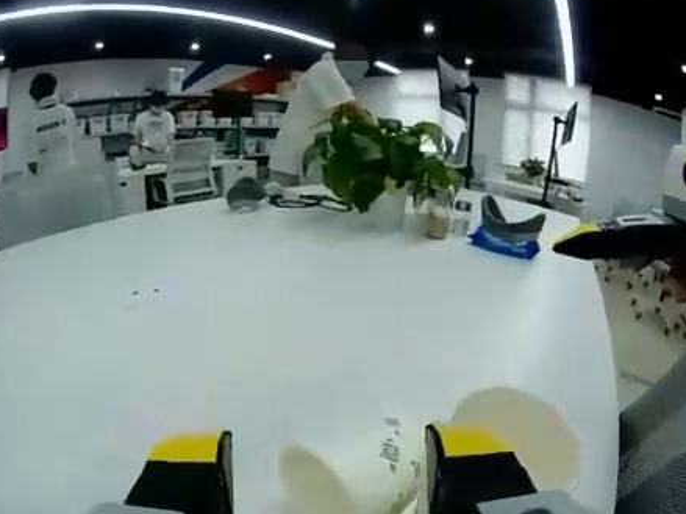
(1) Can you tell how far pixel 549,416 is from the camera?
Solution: around 12.8 centimeters
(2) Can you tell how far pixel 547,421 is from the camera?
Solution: around 12.7 centimeters
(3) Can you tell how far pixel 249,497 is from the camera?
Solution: around 17.2 centimeters
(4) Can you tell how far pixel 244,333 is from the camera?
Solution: around 36.5 centimeters
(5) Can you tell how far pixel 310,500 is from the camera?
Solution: around 15.6 centimeters
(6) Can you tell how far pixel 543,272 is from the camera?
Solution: around 63.5 centimeters
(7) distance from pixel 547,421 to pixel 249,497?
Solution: around 19.0 centimeters
